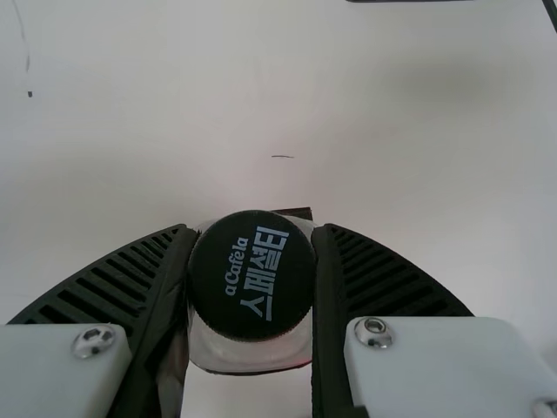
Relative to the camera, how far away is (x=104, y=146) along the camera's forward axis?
33.3cm

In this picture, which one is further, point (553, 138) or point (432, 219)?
point (553, 138)

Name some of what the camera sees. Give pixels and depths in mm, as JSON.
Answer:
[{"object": "coffee bottle", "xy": [253, 292], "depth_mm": 98}, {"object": "cap", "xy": [251, 273], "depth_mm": 100}]

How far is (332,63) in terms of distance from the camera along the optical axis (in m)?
0.40

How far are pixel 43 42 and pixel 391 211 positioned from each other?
408 millimetres

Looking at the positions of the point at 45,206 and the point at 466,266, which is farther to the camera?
the point at 466,266

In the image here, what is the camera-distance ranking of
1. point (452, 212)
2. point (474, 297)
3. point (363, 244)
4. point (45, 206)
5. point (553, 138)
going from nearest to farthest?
point (363, 244), point (45, 206), point (474, 297), point (452, 212), point (553, 138)

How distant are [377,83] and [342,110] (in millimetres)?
61

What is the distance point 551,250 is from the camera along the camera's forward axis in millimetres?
373

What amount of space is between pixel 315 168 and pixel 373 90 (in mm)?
127

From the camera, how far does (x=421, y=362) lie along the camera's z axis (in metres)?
0.06

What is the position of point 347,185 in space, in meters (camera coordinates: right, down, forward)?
(0.073, -0.019, 0.359)

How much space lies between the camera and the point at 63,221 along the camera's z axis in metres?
0.31

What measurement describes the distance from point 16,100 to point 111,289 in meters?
0.35

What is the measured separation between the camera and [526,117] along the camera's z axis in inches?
16.58

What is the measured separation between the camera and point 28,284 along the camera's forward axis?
290 millimetres

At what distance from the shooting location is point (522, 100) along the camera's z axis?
1.402 ft

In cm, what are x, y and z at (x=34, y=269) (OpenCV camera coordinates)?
(-21.4, 5.8, 29.4)
